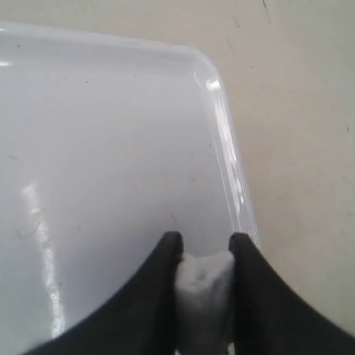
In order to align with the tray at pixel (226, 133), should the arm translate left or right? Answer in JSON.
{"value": "right"}

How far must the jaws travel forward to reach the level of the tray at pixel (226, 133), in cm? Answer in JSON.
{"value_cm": 16.8}

